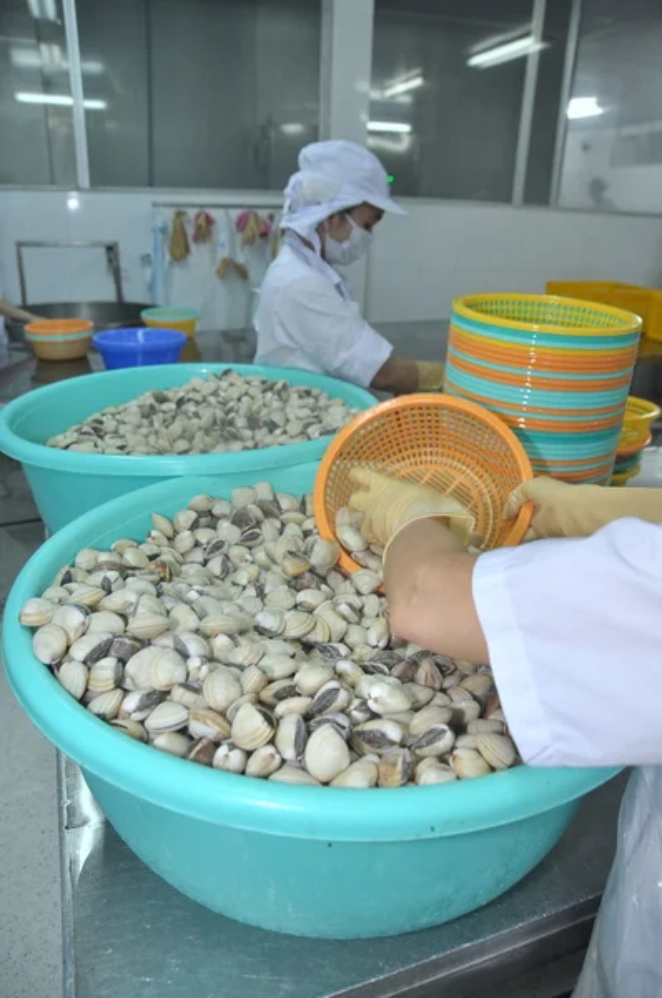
**The pile of clam at (260, 652) or the orange plastic strainer basket at (429, 461): which one is nearer the camera?**
pile of clam

**How much distance lies between the white uniform sleeve at (331, 330) and the pile of clam at (260, 652), point to point? I need it in feet. No need to be exact.**
4

